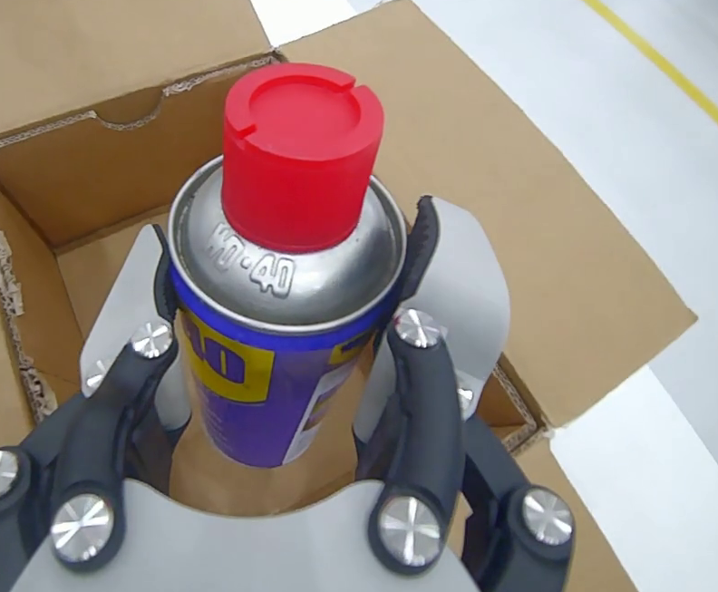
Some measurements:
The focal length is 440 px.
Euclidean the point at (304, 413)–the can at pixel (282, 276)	6 centimetres.
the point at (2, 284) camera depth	21 centimetres.
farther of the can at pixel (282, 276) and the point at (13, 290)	The point at (13, 290).
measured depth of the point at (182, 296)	10 centimetres.
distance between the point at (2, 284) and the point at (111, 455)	21 centimetres.
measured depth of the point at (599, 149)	157 centimetres.
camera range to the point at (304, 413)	14 centimetres.
